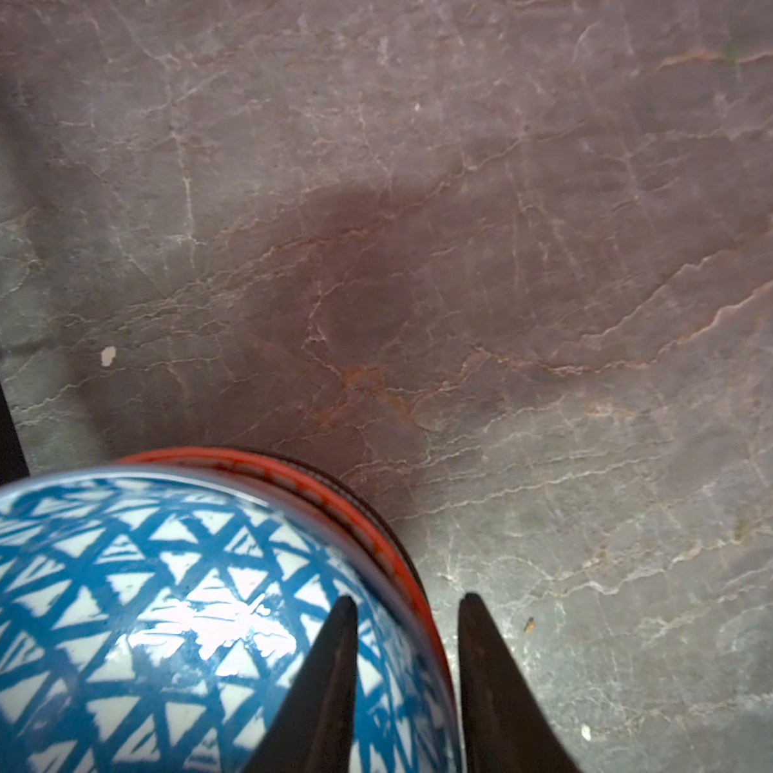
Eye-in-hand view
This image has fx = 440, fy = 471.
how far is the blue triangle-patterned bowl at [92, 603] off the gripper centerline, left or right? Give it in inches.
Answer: 3.0 in to the left, approximately.
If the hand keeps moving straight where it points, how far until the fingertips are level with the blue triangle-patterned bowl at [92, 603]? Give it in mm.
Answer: 12 mm more.
